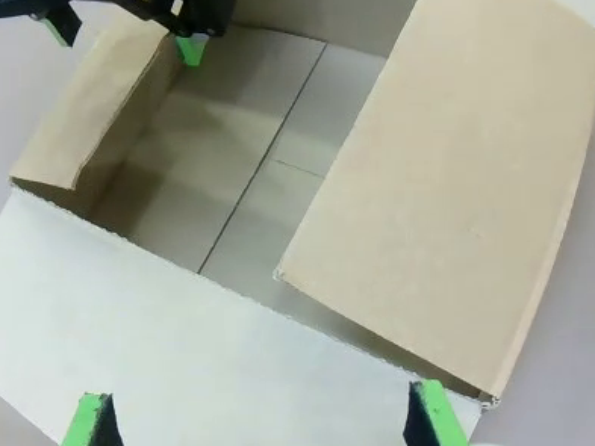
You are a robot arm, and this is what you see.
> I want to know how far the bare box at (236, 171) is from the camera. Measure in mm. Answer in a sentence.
The bare box at (236, 171) sits about 436 mm away.
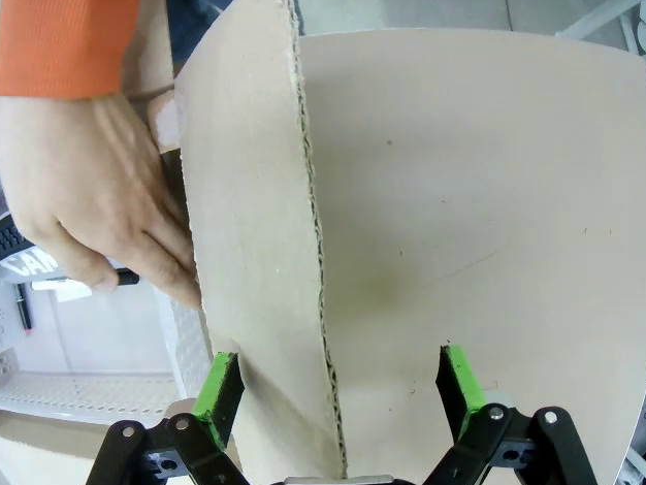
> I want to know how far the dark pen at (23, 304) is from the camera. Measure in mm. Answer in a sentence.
The dark pen at (23, 304) sits about 301 mm away.
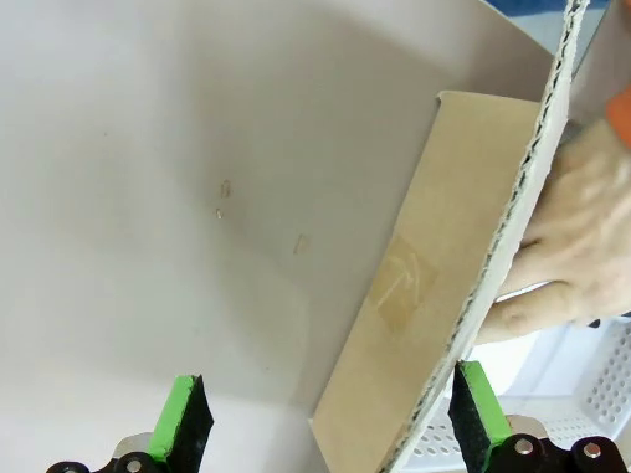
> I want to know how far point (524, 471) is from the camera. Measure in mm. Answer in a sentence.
Point (524, 471) sits about 84 mm away.
